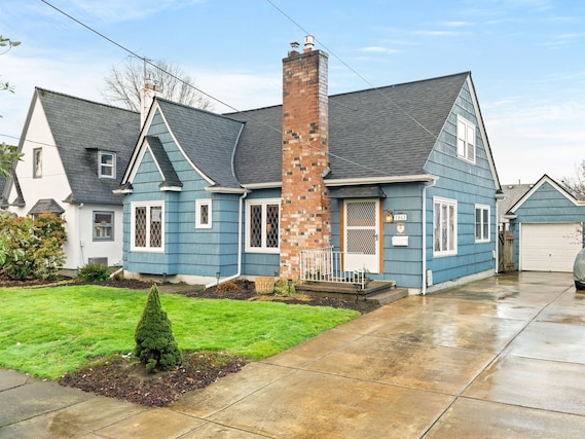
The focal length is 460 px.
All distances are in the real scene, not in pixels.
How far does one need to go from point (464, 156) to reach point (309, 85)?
5677 millimetres

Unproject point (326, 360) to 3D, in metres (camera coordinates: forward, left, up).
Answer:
(6.26, -0.46, -1.91)

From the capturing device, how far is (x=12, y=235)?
4.48 metres

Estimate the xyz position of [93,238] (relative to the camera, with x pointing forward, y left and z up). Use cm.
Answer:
(1742, 762, -71)

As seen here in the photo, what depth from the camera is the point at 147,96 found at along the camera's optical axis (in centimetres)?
1816

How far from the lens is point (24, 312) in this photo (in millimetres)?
9330

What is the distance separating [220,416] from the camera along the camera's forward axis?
14.7 ft

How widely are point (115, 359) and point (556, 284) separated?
13.7 meters

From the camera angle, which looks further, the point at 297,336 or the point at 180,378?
the point at 297,336

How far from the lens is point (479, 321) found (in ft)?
28.3

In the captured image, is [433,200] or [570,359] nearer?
[570,359]

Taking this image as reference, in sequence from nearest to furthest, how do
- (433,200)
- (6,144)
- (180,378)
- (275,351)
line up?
(6,144)
(180,378)
(275,351)
(433,200)

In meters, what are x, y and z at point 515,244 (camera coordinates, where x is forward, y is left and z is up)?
(20.23, -9.70, -1.07)

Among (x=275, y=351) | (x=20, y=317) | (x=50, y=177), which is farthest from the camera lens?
(x=50, y=177)

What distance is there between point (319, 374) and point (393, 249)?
6.57m

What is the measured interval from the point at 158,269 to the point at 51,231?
5.50m

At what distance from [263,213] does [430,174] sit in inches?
193

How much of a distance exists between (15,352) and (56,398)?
2.27 meters

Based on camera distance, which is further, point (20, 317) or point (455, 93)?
point (455, 93)

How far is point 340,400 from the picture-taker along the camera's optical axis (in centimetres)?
484

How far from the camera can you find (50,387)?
5.44m

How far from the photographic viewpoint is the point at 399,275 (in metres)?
11.7

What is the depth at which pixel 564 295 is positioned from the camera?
39.5 ft
